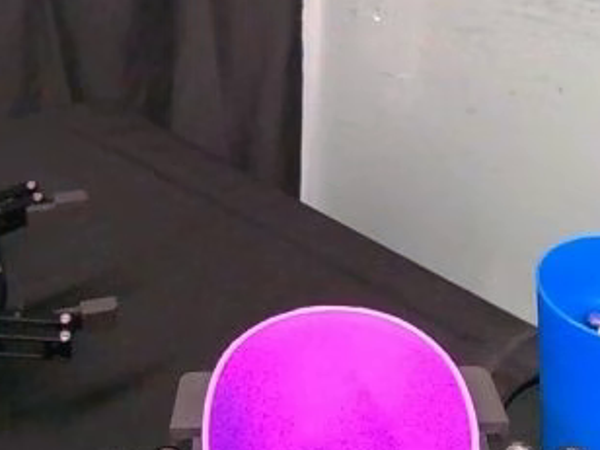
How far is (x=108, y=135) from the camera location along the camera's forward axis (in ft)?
2.637

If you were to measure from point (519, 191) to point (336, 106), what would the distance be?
285 millimetres

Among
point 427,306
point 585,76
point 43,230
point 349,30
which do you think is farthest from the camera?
point 349,30

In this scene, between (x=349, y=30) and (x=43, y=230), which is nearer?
(x=43, y=230)

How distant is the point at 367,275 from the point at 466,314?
8.1 cm

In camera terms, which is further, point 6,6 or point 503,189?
point 503,189

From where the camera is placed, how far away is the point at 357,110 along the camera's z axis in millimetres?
1002

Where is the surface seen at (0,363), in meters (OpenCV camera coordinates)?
(-0.195, 0.089, 0.503)

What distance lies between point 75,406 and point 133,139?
14.99 inches

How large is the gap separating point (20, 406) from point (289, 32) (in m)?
0.611

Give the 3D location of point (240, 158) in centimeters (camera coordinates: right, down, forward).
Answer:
(-8.0, -9.0, 102.5)

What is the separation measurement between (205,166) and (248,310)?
0.228 m

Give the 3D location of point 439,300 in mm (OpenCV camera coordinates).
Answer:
(99, 53, 558)

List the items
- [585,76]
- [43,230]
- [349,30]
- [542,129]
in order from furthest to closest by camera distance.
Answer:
1. [349,30]
2. [542,129]
3. [585,76]
4. [43,230]

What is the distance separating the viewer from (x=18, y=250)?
0.617m

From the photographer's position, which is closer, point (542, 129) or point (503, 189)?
point (542, 129)

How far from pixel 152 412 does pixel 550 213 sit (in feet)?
1.753

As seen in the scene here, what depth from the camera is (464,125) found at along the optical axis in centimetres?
88.4

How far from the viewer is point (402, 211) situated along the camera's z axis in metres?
1.014

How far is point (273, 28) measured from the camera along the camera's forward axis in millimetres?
938

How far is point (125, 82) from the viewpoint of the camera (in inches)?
35.95

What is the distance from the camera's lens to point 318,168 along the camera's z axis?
110.7cm

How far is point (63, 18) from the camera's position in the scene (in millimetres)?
828
